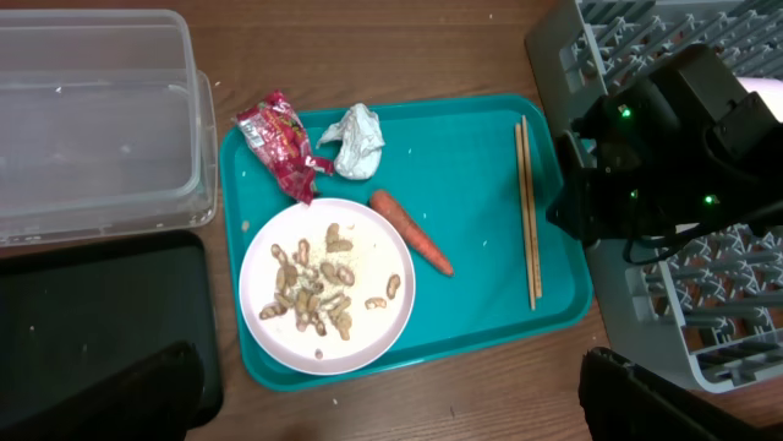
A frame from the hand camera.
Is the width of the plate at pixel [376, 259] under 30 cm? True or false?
True

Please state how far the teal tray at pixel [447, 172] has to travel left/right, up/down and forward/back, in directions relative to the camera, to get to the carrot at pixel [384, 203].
Left 7.7 cm; down 4.2 cm; back 5.1 cm

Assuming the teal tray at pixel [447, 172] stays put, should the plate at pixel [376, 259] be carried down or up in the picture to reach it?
Up

